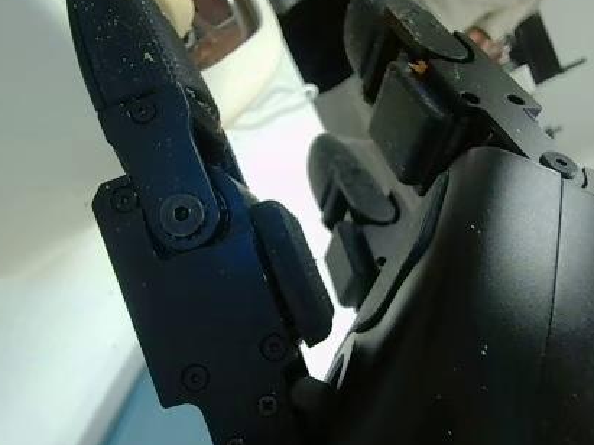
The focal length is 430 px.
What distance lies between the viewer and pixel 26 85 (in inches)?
5.21

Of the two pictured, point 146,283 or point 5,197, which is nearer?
point 146,283

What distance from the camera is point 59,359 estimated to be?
0.22 metres

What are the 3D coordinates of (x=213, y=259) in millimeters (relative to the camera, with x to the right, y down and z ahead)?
(-14, 6, 73)

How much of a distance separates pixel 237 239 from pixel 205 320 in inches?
0.56

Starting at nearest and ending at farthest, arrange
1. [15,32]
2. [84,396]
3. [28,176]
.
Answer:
[15,32] < [28,176] < [84,396]

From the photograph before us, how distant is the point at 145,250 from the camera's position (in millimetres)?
74

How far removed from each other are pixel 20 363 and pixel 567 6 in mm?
4111

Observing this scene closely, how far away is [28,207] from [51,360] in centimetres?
8.8

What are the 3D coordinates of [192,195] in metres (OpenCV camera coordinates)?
(-0.017, -0.004, 0.073)

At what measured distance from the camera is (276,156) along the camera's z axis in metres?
0.44

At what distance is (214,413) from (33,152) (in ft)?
0.40

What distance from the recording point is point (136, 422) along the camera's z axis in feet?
0.77

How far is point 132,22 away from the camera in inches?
3.11

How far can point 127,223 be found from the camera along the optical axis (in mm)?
75

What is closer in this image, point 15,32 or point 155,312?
point 155,312

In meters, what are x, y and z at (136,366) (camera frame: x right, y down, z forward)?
(-0.091, 0.082, 0.251)

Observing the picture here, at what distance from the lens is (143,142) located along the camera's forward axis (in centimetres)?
7.5

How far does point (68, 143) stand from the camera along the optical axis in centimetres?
14.9

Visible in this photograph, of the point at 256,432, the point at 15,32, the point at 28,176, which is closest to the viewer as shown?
the point at 256,432

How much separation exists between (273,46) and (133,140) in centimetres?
12.6

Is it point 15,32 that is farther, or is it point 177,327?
point 15,32
